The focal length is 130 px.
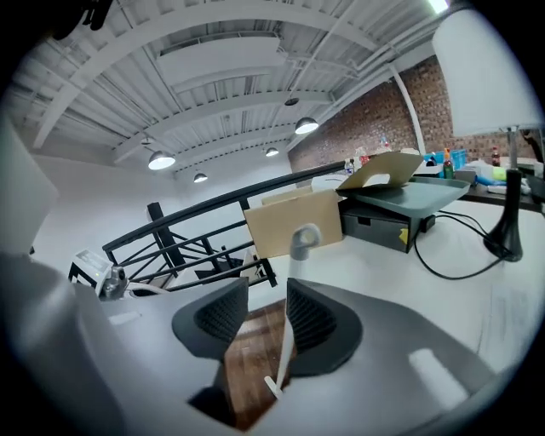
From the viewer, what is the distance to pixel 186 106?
187.1 centimetres

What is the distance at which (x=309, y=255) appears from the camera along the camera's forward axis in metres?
0.298

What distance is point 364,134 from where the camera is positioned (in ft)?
7.690

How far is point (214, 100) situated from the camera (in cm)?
201.6

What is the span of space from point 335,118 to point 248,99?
8.000ft

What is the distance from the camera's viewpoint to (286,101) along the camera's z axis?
207.0 centimetres

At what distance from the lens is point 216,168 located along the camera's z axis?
566.7 cm

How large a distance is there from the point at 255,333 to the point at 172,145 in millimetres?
4605

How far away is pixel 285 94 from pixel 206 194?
16.682 feet

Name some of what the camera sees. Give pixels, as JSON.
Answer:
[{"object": "handle", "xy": [300, 246]}]

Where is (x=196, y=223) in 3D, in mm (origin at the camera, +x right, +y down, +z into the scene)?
(-3301, 430, 5412)

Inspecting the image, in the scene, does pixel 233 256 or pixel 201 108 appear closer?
pixel 201 108

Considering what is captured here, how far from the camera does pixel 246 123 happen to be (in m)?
3.539

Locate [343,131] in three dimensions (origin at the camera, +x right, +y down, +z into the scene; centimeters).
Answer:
(204.4, -225.6, 286.2)

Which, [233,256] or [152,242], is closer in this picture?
[152,242]

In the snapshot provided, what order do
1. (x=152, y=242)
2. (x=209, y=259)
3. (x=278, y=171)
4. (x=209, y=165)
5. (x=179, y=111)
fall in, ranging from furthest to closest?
1. (x=278, y=171)
2. (x=209, y=165)
3. (x=152, y=242)
4. (x=179, y=111)
5. (x=209, y=259)

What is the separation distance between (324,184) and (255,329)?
112.1cm

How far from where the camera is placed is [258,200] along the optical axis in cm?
640.3
